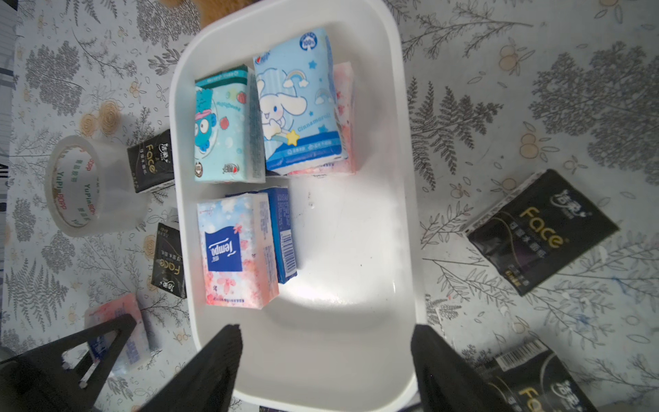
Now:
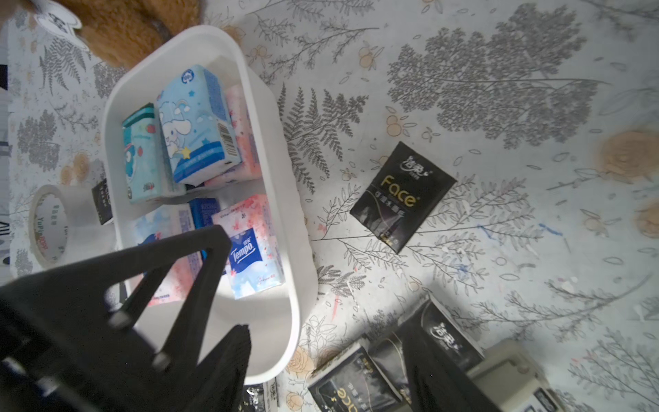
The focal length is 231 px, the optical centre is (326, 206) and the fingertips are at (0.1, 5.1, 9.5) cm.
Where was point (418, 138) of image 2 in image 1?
[558, 167]
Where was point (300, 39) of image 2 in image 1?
[423, 20]
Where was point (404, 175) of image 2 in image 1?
[553, 211]
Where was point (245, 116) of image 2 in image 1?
[351, 103]
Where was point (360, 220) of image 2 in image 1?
[481, 249]
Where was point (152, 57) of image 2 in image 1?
[263, 6]
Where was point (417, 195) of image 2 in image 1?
[566, 236]
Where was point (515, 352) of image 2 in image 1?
out of view
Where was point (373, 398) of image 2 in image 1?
out of view
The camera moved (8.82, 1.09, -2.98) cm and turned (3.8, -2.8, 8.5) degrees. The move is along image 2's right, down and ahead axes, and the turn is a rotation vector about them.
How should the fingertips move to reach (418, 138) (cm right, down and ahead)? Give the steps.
In image 1: (558, 167)
Lens distortion: small
Without the rotation = (558, 167) rotated by (-3.8, 2.8, -8.5) degrees = (571, 145)
Parallax in x = 571 - 418 = 153 px
Pixels from centre = 571 - 326 = 245 px
Depth = (focal length * move right - pixels from centre * move ahead) / parallax = (231 * 8.82 - 245 * (-2.98)) / 153 = (2037.42 - (-730.1)) / 153 = 2767.52 / 153 = 18.1 cm
Right of the camera ≈ 7.3 cm
Down from the camera ≈ -4.9 cm
Offset = (right, down, depth) - fingertips = (7.3, -4.9, 18.1) - (0.1, 5.1, 9.5) = (7.2, -10.0, 8.6) cm
Between the fingers? no
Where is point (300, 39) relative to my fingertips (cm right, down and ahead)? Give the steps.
In image 1: (423, 20)
Lens distortion: small
Without the rotation = (423, 20) rotated by (-3.8, 2.8, -8.5) degrees = (404, 28)
Parallax in x = 404 - 300 = 104 px
Pixels from centre = 404 - 326 = 78 px
Depth = (focal length * move right - pixels from centre * move ahead) / parallax = (231 * 8.82 - 78 * (-2.98)) / 104 = (2037.42 - (-232.44)) / 104 = 2269.86 / 104 = 21.8 cm
Right of the camera ≈ -2.5 cm
Down from the camera ≈ -14.6 cm
Offset = (right, down, depth) - fingertips = (-2.5, -14.6, 21.8) - (0.1, 5.1, 9.5) = (-2.6, -19.7, 12.3) cm
Between the fingers? no
